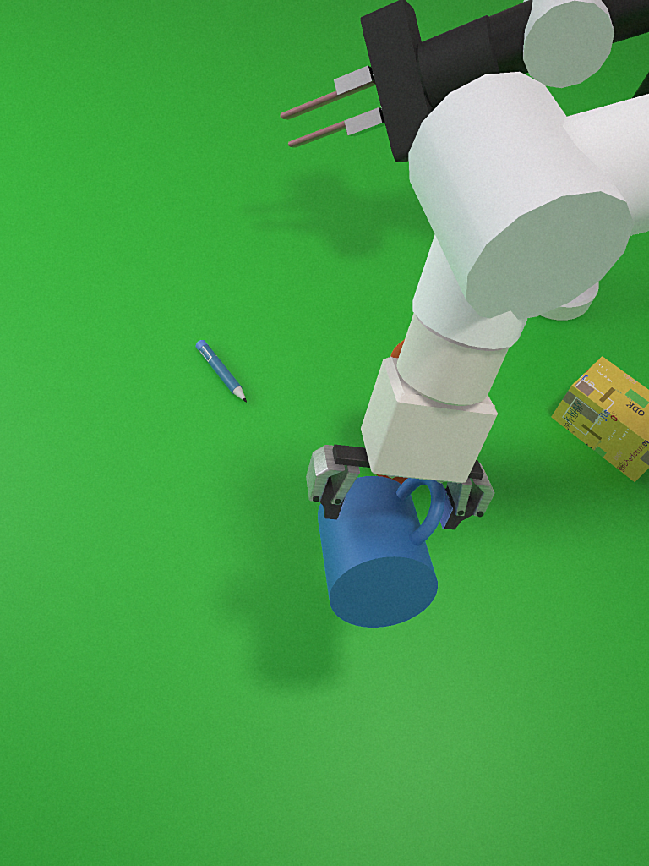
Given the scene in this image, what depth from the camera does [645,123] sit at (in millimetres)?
305

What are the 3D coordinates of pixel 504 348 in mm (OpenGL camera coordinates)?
(101, 47, -373)

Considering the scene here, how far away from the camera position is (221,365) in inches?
33.48

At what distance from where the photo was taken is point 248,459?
79.9cm

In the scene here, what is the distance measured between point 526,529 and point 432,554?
11.9 cm

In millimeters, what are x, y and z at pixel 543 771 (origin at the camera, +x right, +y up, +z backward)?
(212, -328, -642)

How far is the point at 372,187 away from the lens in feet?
3.498

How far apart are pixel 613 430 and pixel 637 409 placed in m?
0.036

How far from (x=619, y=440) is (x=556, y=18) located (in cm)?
45.3

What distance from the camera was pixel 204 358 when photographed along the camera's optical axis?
864mm

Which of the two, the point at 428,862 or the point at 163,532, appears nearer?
the point at 428,862

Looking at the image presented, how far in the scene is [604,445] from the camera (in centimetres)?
81.4

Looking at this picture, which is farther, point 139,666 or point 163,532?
point 163,532

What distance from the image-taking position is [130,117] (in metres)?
1.122

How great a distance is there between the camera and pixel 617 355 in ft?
3.005

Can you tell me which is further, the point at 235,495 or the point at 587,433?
the point at 587,433

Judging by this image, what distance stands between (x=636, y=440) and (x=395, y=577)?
45.1 centimetres
